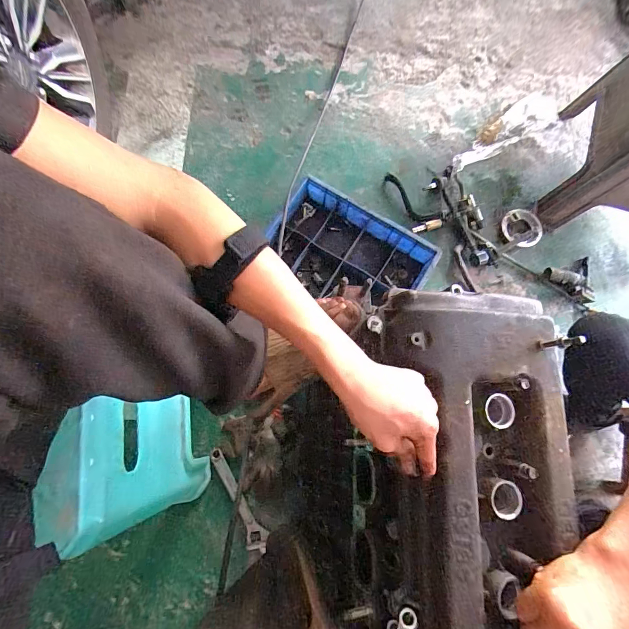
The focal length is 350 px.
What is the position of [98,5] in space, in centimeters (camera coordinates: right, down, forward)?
(-59.7, -85.3, 97.7)

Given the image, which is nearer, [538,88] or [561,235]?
[561,235]

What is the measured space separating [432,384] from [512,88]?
1.35 metres

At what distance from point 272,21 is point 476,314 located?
1.23 meters

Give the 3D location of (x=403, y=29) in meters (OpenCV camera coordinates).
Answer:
(0.313, -1.000, 1.240)

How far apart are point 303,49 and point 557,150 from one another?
2.952 ft

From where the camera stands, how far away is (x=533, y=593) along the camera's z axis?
0.31 meters

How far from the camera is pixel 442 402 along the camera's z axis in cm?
36.5

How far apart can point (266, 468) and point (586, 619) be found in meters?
0.71

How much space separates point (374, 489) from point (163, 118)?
45.69 inches

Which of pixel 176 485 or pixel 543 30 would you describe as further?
pixel 543 30

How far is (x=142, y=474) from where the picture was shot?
23.95 inches

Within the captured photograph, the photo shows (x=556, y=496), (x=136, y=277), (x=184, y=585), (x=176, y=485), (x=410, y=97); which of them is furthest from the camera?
(x=410, y=97)

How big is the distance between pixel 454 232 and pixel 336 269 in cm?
38.7

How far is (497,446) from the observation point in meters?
0.39

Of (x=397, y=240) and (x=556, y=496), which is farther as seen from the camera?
(x=397, y=240)

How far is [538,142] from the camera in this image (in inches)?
45.50

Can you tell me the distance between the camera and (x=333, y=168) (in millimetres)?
1083

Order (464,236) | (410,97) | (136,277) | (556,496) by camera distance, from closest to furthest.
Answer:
(136,277) < (556,496) < (464,236) < (410,97)

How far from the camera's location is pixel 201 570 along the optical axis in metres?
0.85

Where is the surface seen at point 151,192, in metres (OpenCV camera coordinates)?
(-0.121, -0.091, 0.263)

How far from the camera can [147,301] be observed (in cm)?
21.8

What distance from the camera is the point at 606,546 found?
0.32 metres
